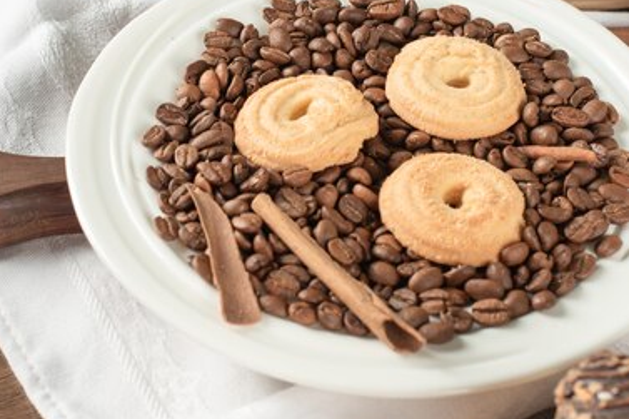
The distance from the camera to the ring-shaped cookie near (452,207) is 632 millimetres.
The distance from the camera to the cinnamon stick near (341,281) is 606 millimetres.
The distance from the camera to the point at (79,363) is 641 millimetres.
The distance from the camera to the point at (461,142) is 650 millimetres.
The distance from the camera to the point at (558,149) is 648 millimetres.
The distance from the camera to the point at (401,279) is 614 millimetres.
